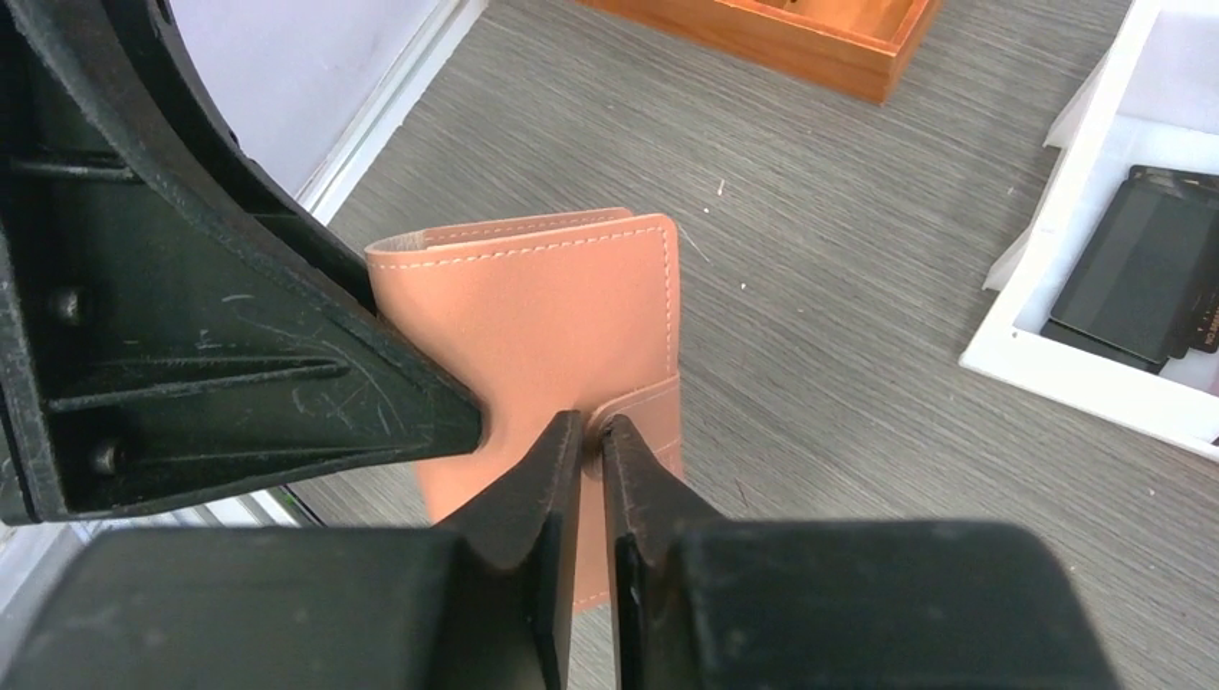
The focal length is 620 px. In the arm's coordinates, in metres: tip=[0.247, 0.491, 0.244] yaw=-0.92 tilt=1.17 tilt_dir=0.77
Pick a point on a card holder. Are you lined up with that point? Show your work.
Card holder: at (535, 301)
Going straight down, the gripper lands at: (704, 486)
Gap right in the picture ~ -0.006 m
Gap up in the picture ~ 0.026 m
Picture right, in the arm's axes = (cos(yaw), sin(yaw)) = (cos(-0.92), sin(-0.92)) = (0.606, -0.796)
Picture up, in the arm's axes = (-sin(yaw), cos(yaw)) = (0.796, 0.606)
Move = gap right * picture right + gap up * picture up = -0.006 * (0.606, -0.796) + 0.026 * (0.796, 0.606) = (0.017, 0.021) m
Target = tip + move = (0.247, 0.491) + (0.017, 0.021) = (0.264, 0.512) m
Length of the move = sqrt(0.017**2 + 0.021**2) = 0.027 m
Lined up (within 0.02 m)? 0.027 >= 0.02, so no
